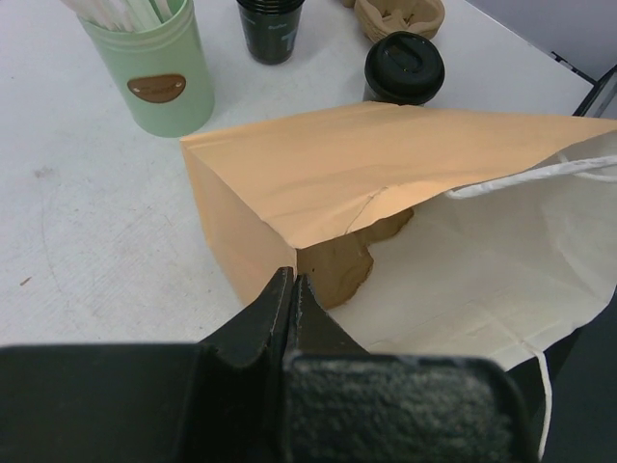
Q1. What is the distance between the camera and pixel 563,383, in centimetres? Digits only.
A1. 40.9

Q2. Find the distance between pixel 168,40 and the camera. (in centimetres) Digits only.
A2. 34.7

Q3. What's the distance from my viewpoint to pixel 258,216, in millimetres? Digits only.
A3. 157

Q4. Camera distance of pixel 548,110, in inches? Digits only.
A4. 21.0

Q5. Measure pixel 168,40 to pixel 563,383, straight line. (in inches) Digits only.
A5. 21.1

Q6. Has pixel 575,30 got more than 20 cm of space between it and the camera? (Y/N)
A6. Y

